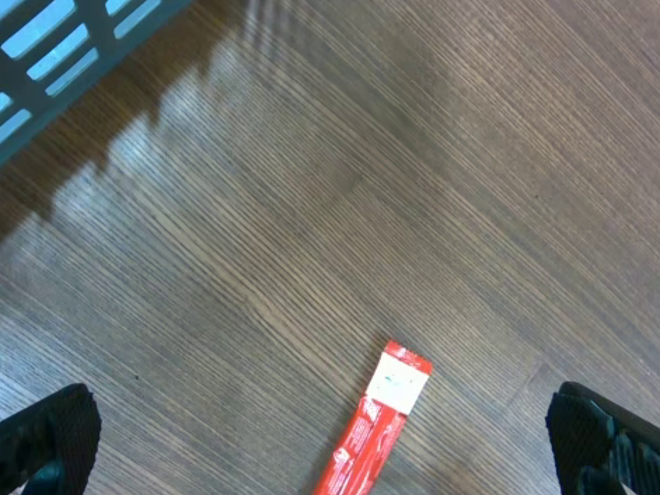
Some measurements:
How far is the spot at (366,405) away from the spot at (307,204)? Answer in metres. 0.118 m
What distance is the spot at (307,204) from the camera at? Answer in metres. 0.257 m
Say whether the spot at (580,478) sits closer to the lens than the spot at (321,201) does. Yes
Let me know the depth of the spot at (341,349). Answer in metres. 0.258 m
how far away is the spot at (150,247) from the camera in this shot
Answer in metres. 0.237 m
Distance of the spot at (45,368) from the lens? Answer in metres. 0.224 m
